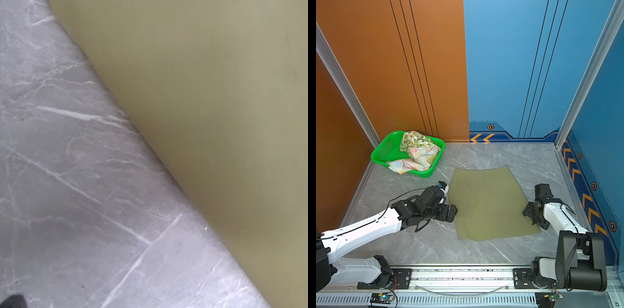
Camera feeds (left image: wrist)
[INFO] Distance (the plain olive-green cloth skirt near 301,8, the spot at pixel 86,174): 5.6in.
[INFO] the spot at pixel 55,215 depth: 8.0in.
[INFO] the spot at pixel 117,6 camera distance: 8.0in.
